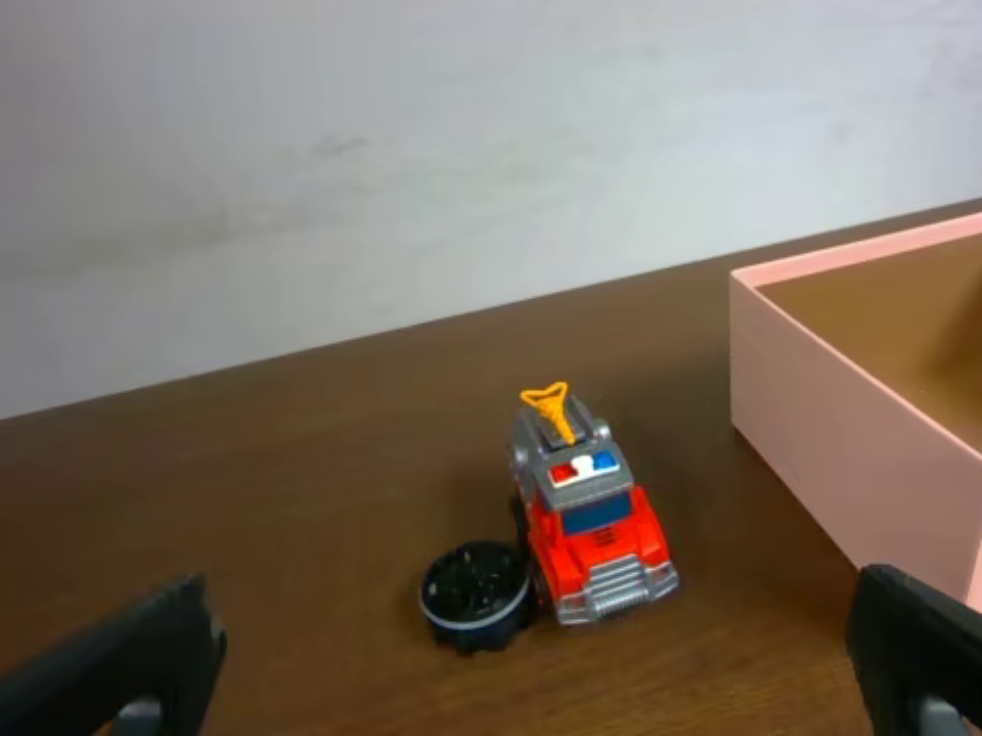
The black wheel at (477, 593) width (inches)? 2.0
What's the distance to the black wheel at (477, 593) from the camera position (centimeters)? 30.3
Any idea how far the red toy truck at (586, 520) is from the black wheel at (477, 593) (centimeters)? 6.3
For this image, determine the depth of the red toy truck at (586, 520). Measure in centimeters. 28.6
